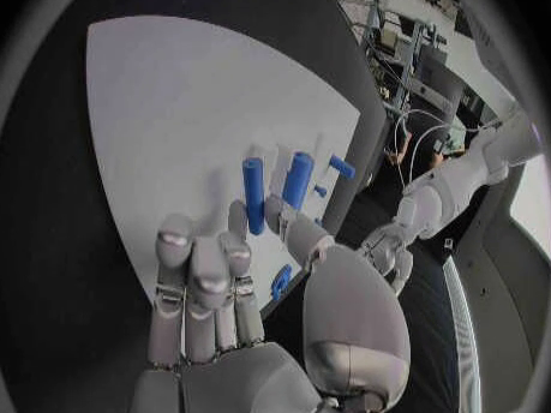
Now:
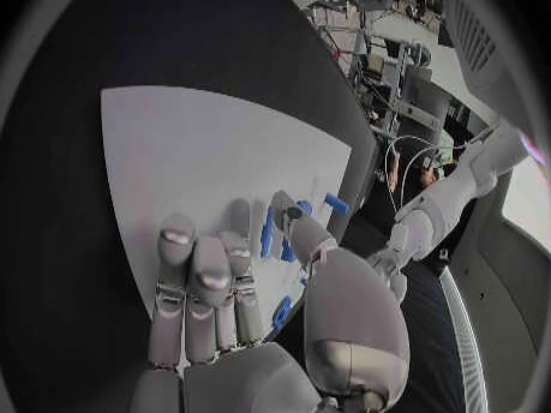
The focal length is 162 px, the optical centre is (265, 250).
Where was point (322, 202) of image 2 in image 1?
[327, 164]
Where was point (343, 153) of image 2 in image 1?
[352, 115]
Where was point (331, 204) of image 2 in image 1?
[337, 168]
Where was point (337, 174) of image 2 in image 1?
[345, 138]
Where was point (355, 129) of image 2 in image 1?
[365, 94]
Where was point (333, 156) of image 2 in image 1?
[340, 116]
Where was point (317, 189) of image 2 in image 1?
[322, 144]
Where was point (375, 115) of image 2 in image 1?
[386, 93]
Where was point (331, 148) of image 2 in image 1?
[339, 107]
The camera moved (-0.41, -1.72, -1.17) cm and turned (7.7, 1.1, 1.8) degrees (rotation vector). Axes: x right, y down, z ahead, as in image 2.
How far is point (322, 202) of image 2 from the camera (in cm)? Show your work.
Match in image 1: (327, 164)
Lens distortion: too large to triangulate
Depth by eye: about 27.4 cm
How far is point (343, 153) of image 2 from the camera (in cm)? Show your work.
Match in image 1: (352, 115)
Lens distortion: too large to triangulate
Depth by eye: about 27.4 cm
